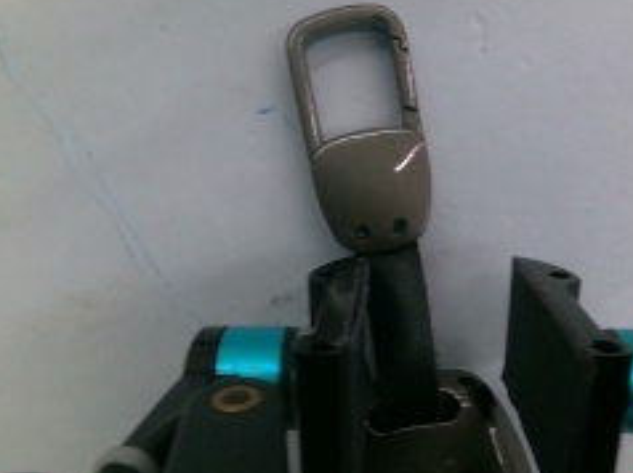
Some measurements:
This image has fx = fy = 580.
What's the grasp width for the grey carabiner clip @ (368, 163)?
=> 2.1 cm
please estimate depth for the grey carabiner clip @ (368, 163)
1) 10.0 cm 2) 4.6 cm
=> 1) 10.0 cm
